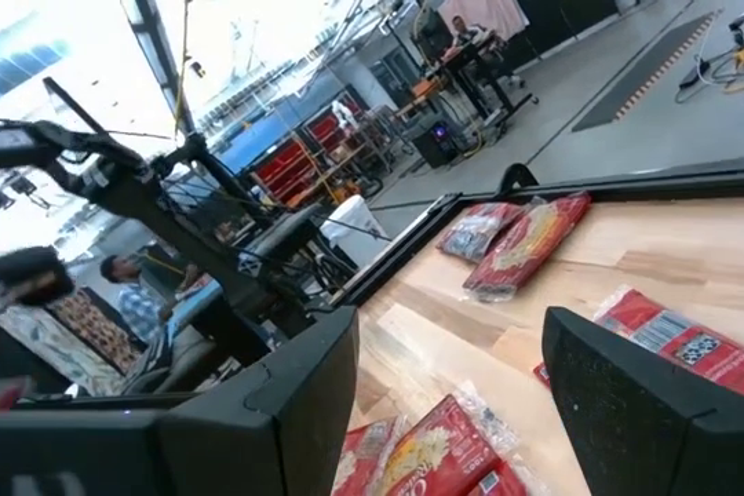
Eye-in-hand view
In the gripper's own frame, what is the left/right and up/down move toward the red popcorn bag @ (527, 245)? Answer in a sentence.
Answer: The in-plane displacement from the gripper axis to the red popcorn bag @ (527, 245) amounts to 127 mm to the right and 125 mm down.
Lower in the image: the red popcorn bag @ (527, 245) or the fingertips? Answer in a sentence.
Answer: The fingertips are lower in the image.
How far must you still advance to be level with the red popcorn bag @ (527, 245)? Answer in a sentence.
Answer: The red popcorn bag @ (527, 245) lies ahead of the gripper tips, along the gripper axis, by 406 mm.
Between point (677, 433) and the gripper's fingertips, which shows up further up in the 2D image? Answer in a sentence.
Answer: The gripper's fingertips are further up in the 2D image.
